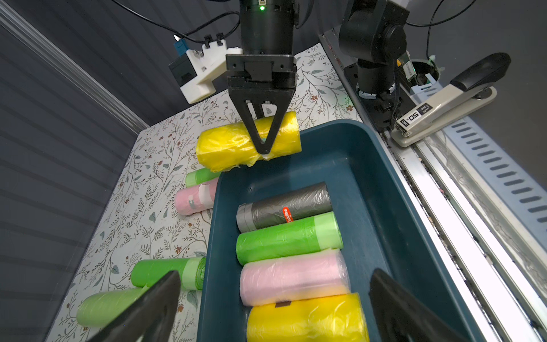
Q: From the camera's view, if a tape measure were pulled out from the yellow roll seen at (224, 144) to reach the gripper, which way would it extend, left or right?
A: right
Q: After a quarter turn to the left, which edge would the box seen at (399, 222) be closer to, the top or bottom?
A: top
